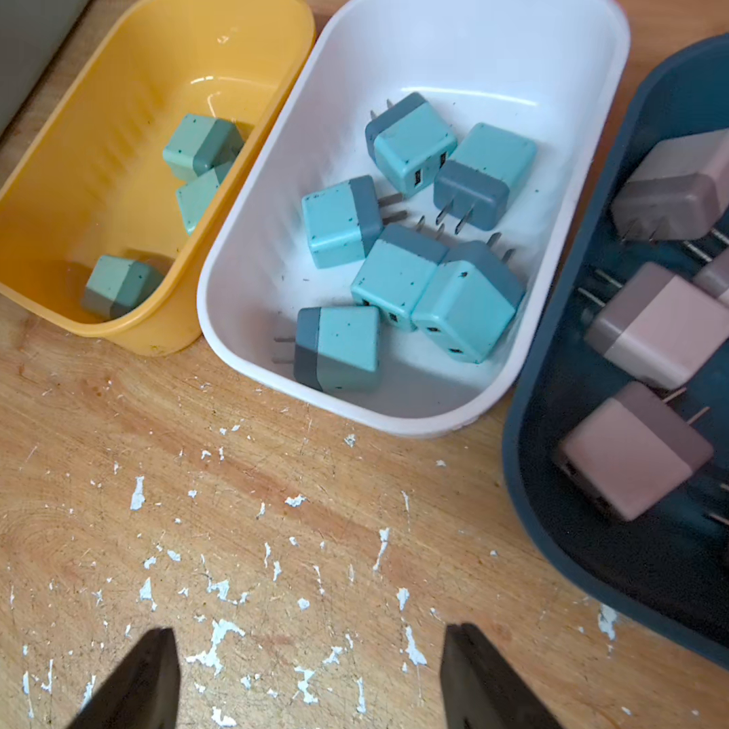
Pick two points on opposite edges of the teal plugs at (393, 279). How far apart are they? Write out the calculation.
Physical span ~ 4.6 cm
Edge pixels: (381, 310), (414, 232)
Span in pixels = sqrt((414 - 381)**2 + (310 - 232)**2) = 85 px
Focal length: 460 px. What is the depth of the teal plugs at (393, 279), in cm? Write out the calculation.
Distance from the camera = focal length * physical span / span in pixels = 460 * 4.6 / 85 = 24.9 cm
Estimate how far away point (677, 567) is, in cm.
20.2
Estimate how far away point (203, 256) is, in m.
0.26
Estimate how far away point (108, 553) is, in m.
0.28
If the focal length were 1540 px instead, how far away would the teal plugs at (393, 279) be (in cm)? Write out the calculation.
Distance from the camera = focal length * physical span / span in pixels = 1540 * 4.6 / 85 = 83.3 cm
